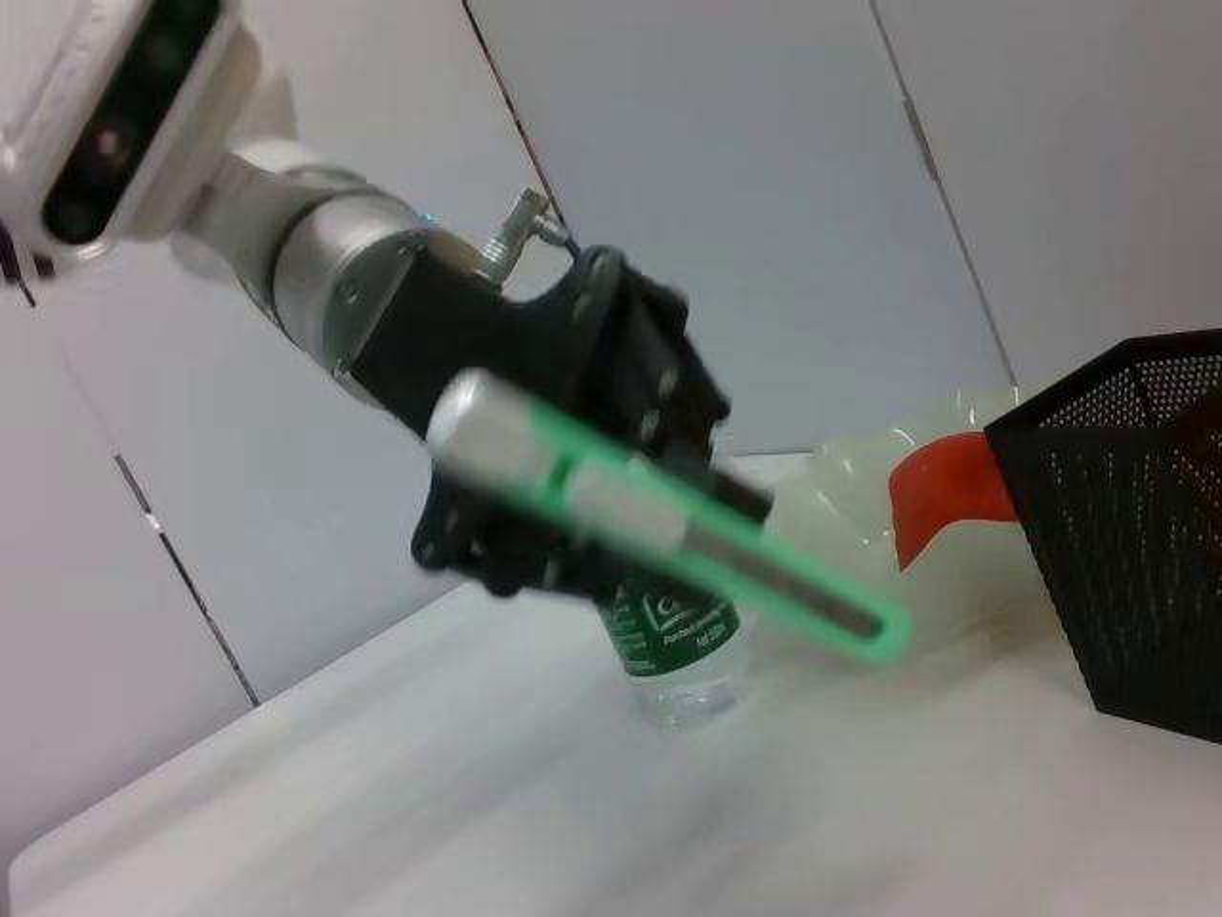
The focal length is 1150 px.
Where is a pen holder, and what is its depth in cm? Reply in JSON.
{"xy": [1146, 516], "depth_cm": 33.7}
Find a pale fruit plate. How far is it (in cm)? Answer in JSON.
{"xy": [841, 516], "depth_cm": 61.7}
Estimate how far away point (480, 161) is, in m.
0.972
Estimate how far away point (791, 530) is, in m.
0.603
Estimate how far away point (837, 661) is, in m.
0.523
